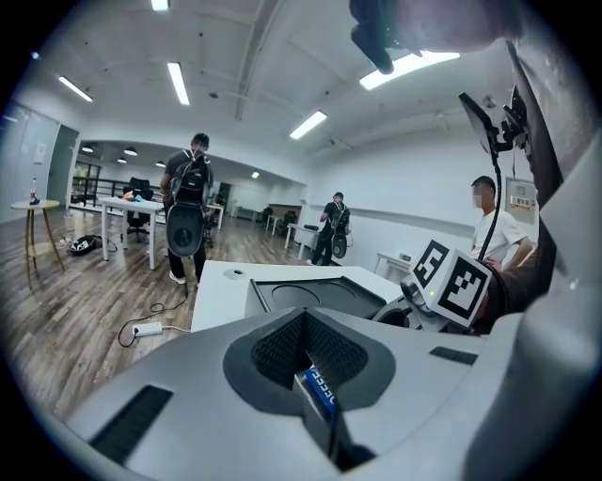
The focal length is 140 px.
Estimate the camera's range to the spot at (303, 129). Measure in meters. Roughly is fine.
2.5
In terms of distance from the camera, by what margin does the spot at (278, 124) exceed the spot at (394, 173), in meters? Roughly is fine.
0.9
Work out how far the spot at (368, 318) is from the camera's viewpoint. Measure in meters. Roughly is fine.
0.2
Who is nearer to the camera, the spot at (408, 324) or the spot at (247, 246)?
spot at (408, 324)
